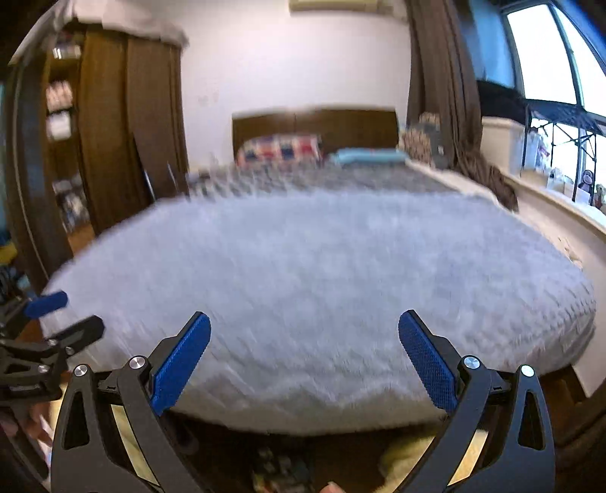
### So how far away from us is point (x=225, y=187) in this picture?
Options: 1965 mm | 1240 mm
1240 mm

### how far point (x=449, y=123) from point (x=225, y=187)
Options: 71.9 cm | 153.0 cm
153.0 cm

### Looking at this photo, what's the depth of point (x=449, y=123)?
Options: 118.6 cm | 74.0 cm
118.6 cm

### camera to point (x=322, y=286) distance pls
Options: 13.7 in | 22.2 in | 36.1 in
13.7 in

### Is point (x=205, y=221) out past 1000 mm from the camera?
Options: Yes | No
No

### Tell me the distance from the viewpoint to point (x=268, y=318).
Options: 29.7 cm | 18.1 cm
29.7 cm

